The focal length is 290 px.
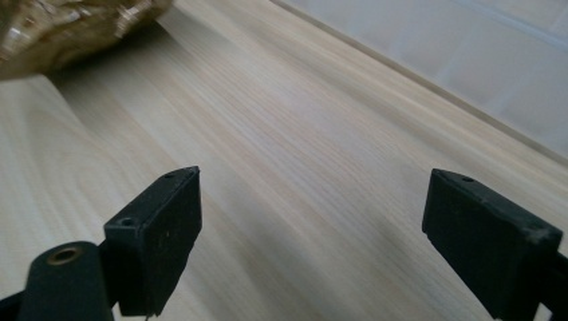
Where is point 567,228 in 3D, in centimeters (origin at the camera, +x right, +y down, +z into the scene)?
(11.3, 2.7, 11.6)

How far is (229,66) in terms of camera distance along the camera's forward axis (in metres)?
0.16

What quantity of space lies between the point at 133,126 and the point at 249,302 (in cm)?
10.3

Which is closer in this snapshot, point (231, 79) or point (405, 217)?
point (405, 217)

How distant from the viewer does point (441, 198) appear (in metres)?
0.08

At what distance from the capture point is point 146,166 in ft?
0.45

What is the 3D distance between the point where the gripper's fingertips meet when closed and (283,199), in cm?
2.0

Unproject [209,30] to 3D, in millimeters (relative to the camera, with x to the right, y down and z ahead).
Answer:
(-44, -78, 173)

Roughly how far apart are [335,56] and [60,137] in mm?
149

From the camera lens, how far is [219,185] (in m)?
0.13

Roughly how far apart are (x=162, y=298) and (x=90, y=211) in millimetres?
86

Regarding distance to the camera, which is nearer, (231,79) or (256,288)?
(256,288)

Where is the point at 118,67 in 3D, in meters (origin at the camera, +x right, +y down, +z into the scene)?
(-0.094, -0.053, 0.165)

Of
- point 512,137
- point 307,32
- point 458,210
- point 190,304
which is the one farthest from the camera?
point 307,32

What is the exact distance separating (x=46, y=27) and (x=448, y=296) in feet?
0.66

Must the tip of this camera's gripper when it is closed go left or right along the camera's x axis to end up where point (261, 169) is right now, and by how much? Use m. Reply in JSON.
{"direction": "left", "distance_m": 0.019}

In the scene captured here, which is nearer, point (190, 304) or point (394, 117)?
point (190, 304)

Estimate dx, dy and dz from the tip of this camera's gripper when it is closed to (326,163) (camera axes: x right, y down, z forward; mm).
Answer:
(11, -5, 21)

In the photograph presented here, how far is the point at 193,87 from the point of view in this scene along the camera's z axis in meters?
0.16

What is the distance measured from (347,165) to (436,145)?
1.67 inches

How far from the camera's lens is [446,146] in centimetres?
13.3

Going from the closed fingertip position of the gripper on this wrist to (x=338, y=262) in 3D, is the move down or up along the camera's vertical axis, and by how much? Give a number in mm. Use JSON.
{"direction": "down", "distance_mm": 34}

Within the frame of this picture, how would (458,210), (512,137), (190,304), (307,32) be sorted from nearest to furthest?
1. (458,210)
2. (190,304)
3. (512,137)
4. (307,32)

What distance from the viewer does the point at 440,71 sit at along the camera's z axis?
13.2 cm

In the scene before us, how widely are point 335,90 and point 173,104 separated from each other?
0.08 m

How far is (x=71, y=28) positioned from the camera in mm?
134

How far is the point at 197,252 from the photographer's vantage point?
0.393ft
